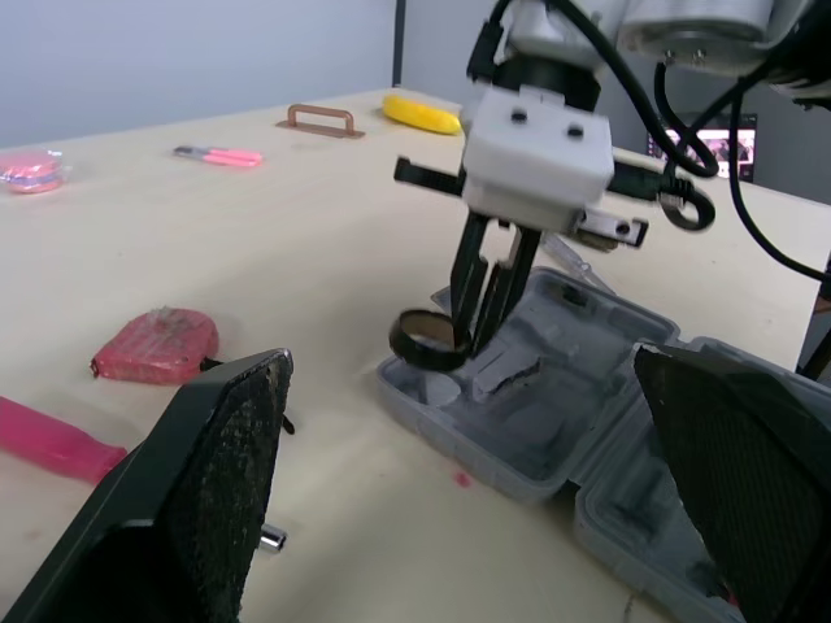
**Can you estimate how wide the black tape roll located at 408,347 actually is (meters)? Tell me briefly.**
Looks like 0.029 m.

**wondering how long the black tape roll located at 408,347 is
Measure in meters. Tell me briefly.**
It's 0.042 m long.

